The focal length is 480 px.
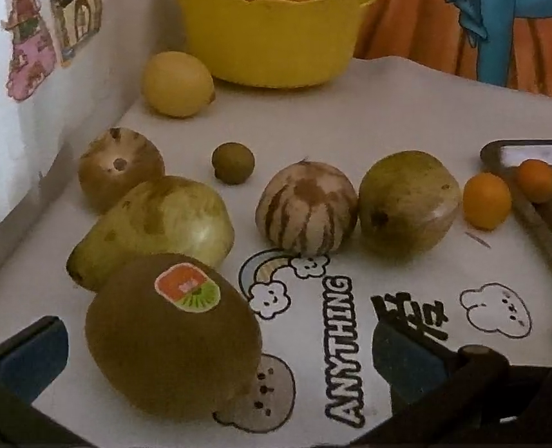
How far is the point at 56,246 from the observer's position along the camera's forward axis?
234 millimetres

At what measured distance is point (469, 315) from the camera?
0.734 feet

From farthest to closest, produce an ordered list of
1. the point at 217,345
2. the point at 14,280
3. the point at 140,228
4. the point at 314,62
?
the point at 314,62
the point at 14,280
the point at 140,228
the point at 217,345

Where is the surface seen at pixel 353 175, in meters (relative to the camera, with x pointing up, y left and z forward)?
(0.033, -0.054, 0.328)

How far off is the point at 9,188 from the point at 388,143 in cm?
28.2

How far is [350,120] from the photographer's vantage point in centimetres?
40.8

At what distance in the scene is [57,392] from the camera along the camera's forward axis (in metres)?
0.165

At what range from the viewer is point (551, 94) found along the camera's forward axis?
79.6cm

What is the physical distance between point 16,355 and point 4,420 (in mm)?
41

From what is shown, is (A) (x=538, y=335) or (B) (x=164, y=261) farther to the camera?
(A) (x=538, y=335)

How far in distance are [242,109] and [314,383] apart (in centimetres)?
27.9

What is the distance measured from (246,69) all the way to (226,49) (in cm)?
2.5

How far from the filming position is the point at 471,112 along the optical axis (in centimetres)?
45.5

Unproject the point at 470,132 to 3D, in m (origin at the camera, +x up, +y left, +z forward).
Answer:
(0.082, -0.181, 0.410)

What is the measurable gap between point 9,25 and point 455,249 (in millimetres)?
265

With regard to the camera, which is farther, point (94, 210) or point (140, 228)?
point (94, 210)

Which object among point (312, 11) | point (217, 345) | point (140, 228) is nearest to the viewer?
point (217, 345)

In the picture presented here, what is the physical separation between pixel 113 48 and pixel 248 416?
28.1cm

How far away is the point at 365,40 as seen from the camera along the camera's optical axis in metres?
0.779

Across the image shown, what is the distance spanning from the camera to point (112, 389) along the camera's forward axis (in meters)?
0.171

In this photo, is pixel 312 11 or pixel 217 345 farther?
pixel 312 11

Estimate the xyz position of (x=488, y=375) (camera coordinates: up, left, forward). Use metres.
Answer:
(-0.032, -0.046, 0.092)

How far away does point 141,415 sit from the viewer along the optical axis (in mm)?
163
